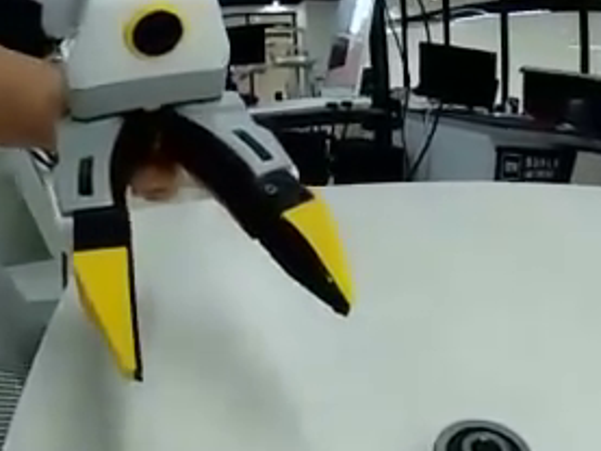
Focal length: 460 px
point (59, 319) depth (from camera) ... 29.7 cm
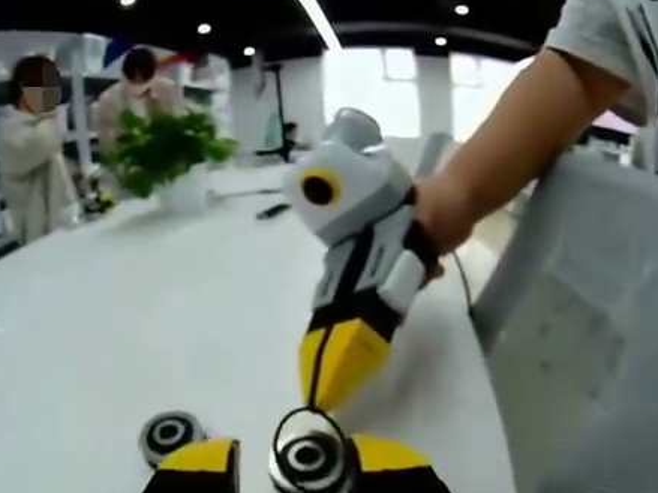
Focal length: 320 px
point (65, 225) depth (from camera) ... 81.3 cm
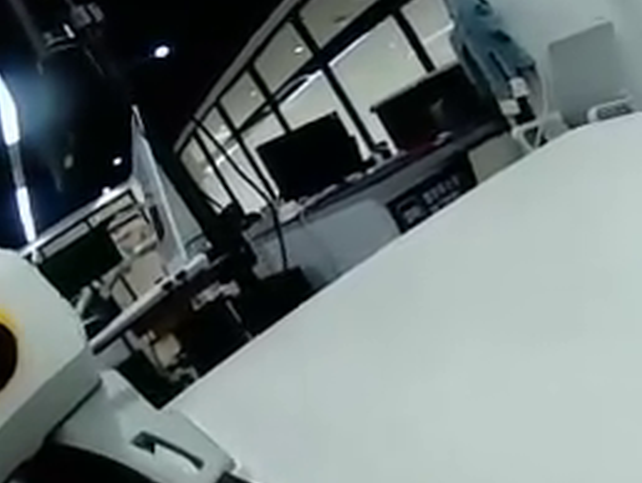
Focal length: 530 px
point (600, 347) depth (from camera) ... 23.3 cm
